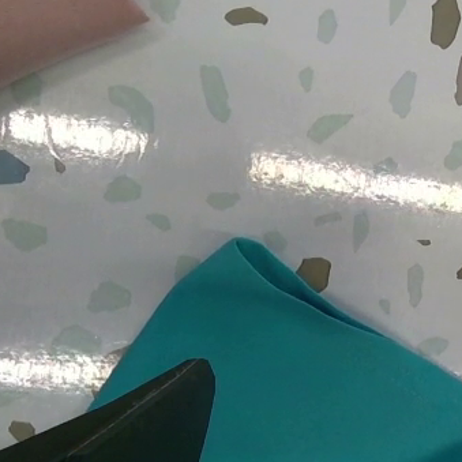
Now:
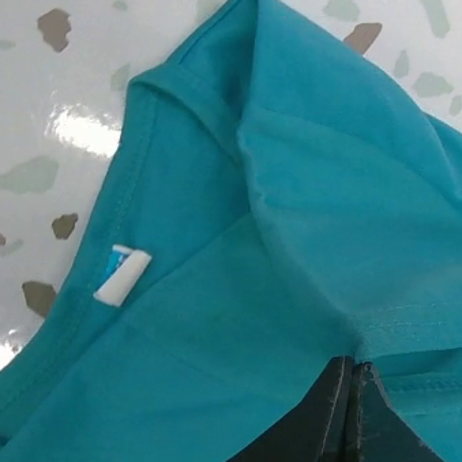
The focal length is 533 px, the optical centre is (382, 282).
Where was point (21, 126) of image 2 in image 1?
out of view
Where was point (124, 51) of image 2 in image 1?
out of view
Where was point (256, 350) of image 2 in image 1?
out of view
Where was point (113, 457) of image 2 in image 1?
out of view
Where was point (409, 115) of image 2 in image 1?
out of view
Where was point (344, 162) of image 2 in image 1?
out of view
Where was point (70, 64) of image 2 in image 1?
out of view
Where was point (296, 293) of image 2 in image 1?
out of view
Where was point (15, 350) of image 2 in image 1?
out of view
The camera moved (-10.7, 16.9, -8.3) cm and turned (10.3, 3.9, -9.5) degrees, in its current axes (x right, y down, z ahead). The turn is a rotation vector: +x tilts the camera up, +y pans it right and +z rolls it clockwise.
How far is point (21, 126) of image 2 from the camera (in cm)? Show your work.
In image 1: out of view, so can't triangulate
Depth by eye ≈ 21.6 cm
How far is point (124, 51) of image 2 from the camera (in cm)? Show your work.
In image 1: out of view, so can't triangulate
Depth by eye ≈ 22.6 cm
